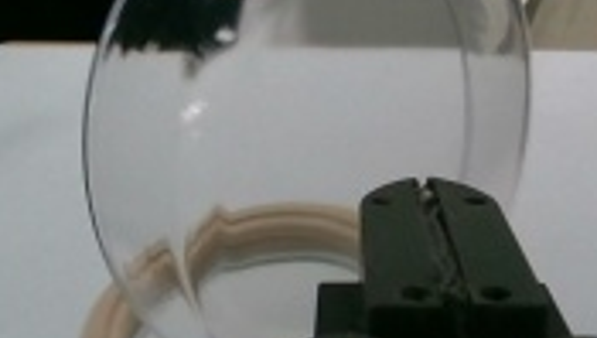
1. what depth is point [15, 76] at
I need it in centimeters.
About 60 cm from the camera.
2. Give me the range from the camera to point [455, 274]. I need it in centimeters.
9 cm or so.
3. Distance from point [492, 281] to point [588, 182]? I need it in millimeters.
About 278 mm.
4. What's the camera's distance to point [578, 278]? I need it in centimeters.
Somewhere near 28 cm.
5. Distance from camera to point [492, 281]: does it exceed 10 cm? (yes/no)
No
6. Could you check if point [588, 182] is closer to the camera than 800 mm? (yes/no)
Yes
